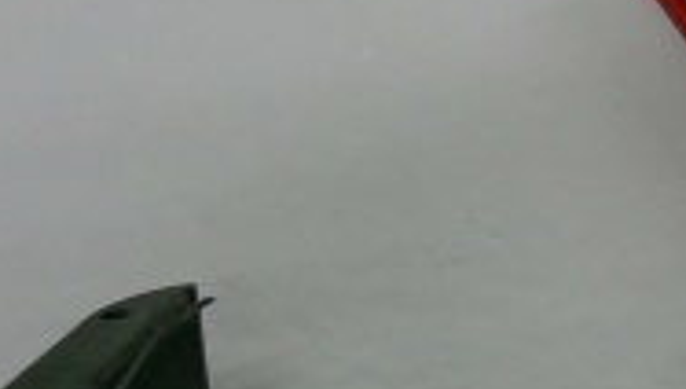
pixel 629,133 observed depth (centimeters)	12.1
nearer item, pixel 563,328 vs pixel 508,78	pixel 563,328
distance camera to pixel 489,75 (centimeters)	13.1
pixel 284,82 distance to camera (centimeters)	13.5
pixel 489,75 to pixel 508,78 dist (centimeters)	0.3
